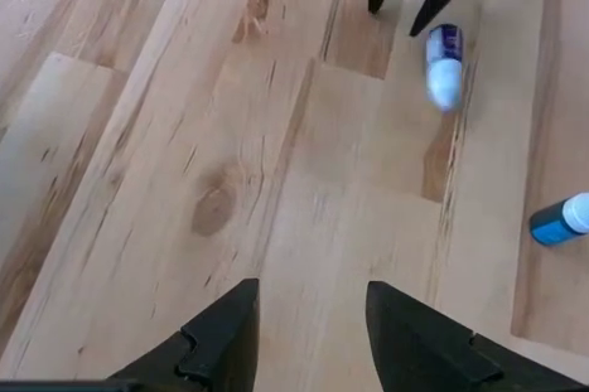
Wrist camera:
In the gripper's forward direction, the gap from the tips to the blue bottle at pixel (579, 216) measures 8.0 centimetres.
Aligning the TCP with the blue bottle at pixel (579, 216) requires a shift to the right.
